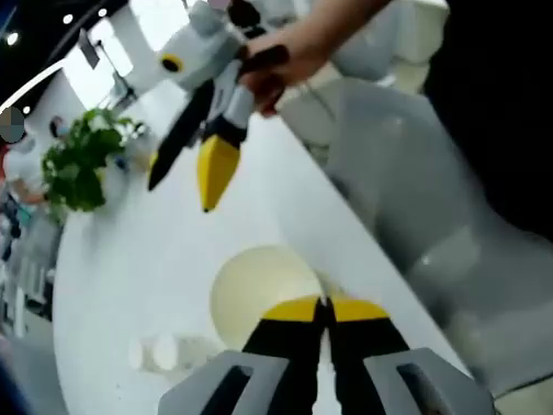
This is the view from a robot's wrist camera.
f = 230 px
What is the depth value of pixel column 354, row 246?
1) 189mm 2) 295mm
2
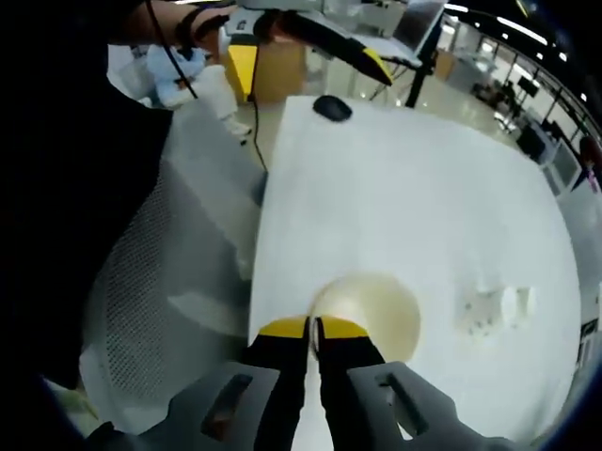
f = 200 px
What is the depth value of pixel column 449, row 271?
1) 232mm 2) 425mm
1
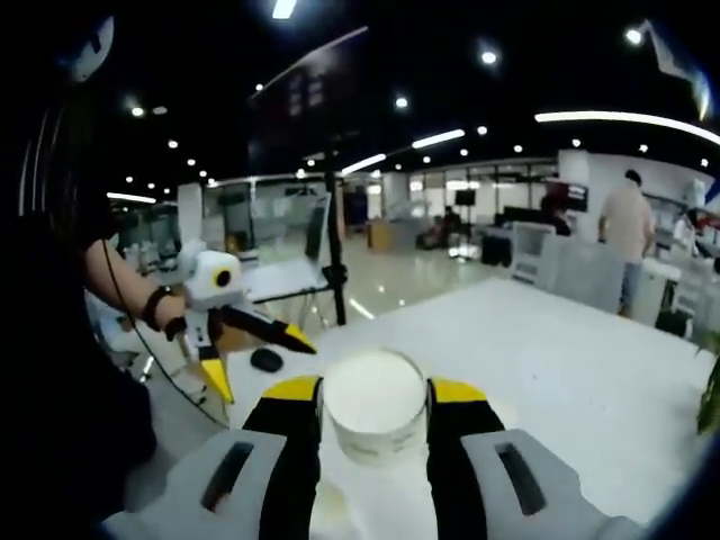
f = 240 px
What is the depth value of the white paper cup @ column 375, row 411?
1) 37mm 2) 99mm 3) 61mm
2
